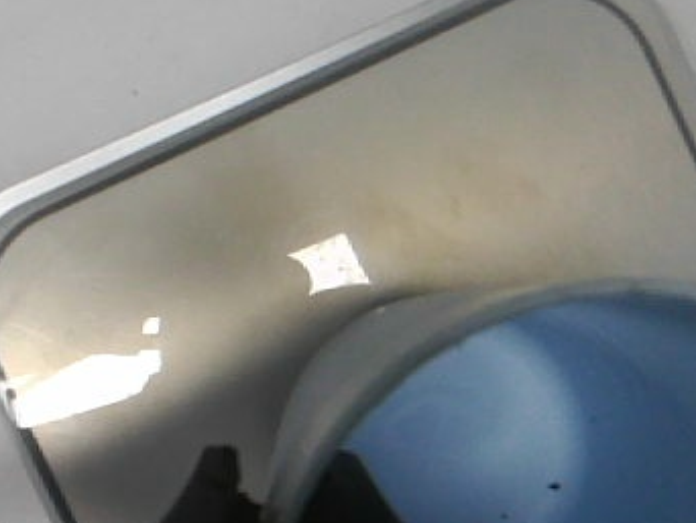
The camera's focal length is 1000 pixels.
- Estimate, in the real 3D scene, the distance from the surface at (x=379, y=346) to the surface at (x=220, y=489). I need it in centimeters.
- ~6.5 cm
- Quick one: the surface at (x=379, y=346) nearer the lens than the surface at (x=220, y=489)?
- No
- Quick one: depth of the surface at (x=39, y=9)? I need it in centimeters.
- ~21.4 cm
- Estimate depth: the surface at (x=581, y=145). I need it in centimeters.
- ~18.9 cm
